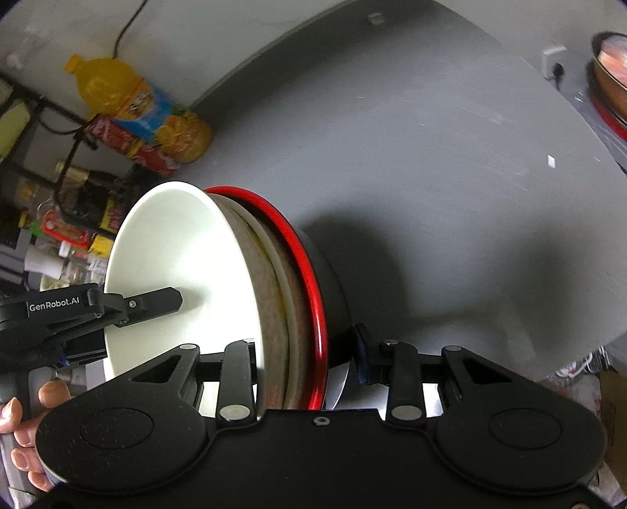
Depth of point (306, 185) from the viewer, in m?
0.29
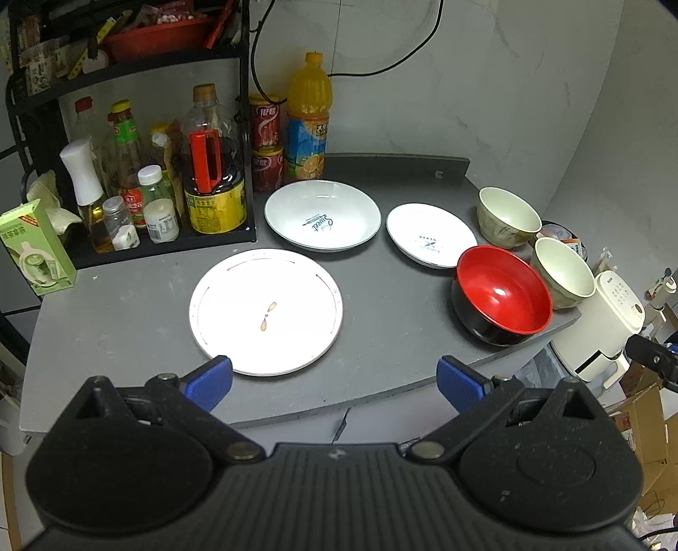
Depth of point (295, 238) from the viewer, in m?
0.51
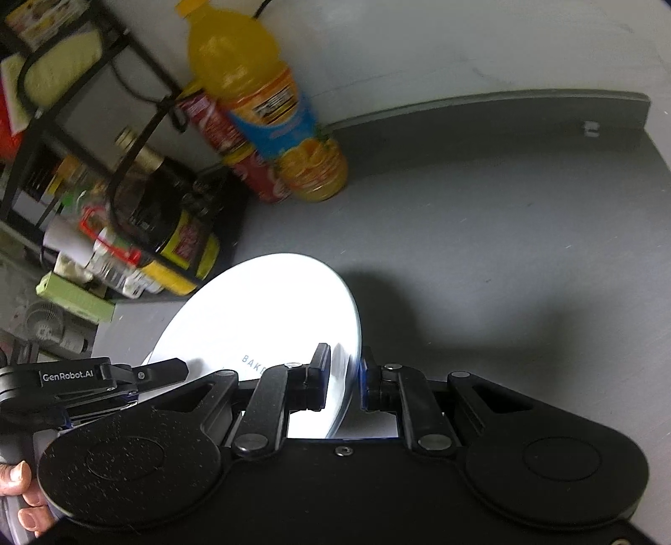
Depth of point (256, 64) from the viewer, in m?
0.21
